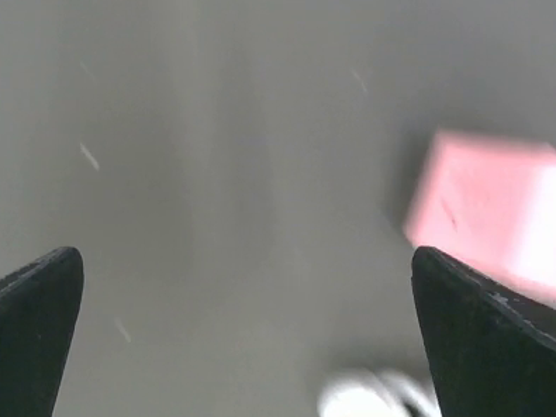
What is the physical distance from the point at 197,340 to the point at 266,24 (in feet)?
0.640

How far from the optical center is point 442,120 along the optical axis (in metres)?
0.327

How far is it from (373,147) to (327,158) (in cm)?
2.8

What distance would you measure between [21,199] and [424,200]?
24.0 cm

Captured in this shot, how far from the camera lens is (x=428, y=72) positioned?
32.7cm

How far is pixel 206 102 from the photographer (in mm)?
332

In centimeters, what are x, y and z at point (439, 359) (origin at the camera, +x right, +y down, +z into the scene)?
(3.8, 3.5, 13.1)

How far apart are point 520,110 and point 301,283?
0.164 metres

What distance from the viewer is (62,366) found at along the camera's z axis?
0.135 m

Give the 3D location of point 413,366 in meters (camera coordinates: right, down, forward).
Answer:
(0.079, 0.092, 0.329)

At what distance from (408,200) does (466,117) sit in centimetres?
6.0

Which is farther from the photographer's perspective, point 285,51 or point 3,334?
point 285,51

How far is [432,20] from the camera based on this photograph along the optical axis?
327 millimetres

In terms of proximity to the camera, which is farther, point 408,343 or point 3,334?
point 408,343

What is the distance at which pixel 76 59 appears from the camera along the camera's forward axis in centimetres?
33.4

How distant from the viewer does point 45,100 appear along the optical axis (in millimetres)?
335

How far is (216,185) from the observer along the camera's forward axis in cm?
33.2

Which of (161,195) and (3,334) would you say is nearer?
(3,334)

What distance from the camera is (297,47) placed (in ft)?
1.082

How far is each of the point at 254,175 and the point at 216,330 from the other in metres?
0.096

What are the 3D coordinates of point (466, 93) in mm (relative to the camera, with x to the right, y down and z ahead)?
(112, -68, 327)
